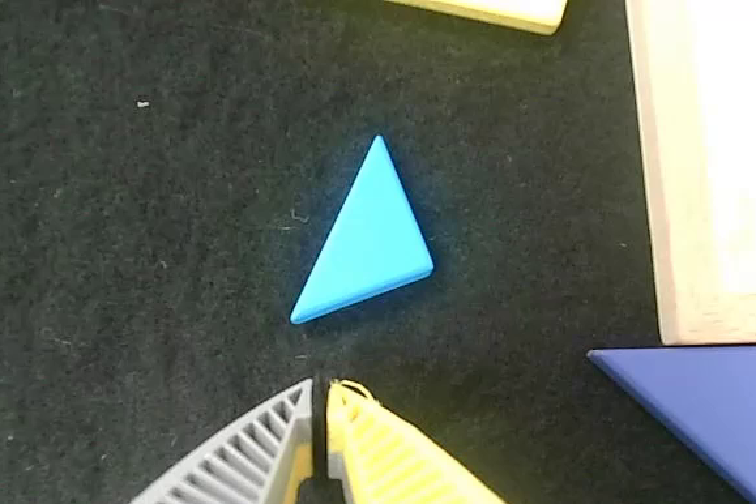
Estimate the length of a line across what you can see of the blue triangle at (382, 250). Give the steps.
Real span ≈ 2.4 cm
Edge pixels: (332, 227), (430, 273)
Span in pixels = √((430 - 332)² + (273 - 227)²) = 108 px
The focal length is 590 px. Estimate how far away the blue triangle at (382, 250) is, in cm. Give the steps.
Distance = focal length × real span / span in pixels = 590 × 2.4 / 108 = 13.1 cm
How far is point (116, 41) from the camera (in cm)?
14.9
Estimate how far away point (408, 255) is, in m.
0.131
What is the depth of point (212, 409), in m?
0.137
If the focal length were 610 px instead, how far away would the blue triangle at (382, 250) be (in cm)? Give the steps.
Distance = focal length × real span / span in pixels = 610 × 2.4 / 108 = 13.6 cm
